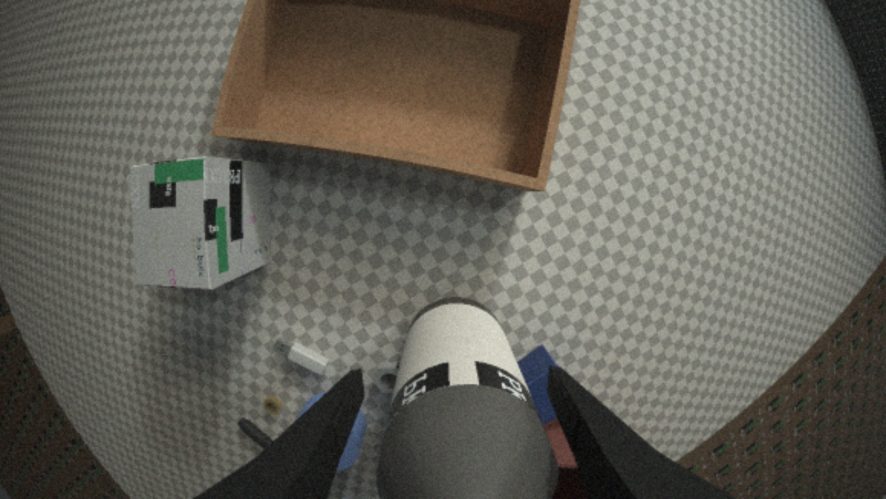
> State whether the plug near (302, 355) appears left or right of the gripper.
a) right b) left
b
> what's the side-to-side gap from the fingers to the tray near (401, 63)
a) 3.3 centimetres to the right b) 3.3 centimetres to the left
b
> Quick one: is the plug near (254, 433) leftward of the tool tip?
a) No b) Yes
b
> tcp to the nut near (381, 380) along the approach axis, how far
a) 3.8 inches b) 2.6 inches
a
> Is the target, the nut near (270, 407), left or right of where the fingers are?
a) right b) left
b
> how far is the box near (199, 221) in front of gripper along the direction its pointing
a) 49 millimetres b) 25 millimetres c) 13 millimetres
b
